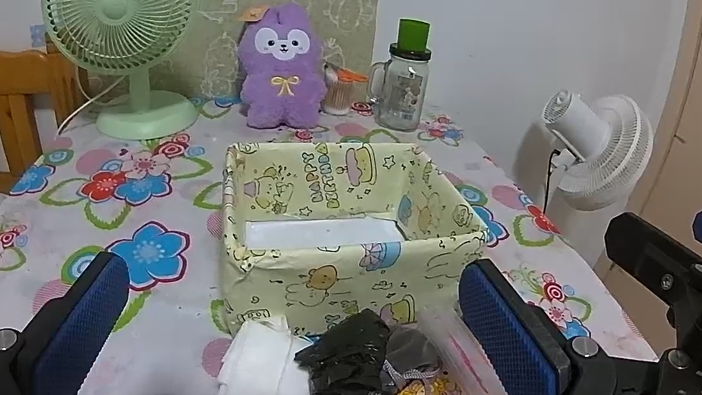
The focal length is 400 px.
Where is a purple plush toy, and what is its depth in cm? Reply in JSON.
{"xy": [285, 72], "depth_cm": 62.8}
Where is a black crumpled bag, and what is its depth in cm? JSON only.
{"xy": [347, 370], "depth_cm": 20.5}
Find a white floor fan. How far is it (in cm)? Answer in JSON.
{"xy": [598, 143], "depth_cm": 67.9}
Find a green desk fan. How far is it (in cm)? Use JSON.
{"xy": [124, 26], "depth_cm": 46.4}
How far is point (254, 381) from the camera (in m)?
0.22
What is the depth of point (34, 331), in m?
0.07
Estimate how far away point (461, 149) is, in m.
0.62
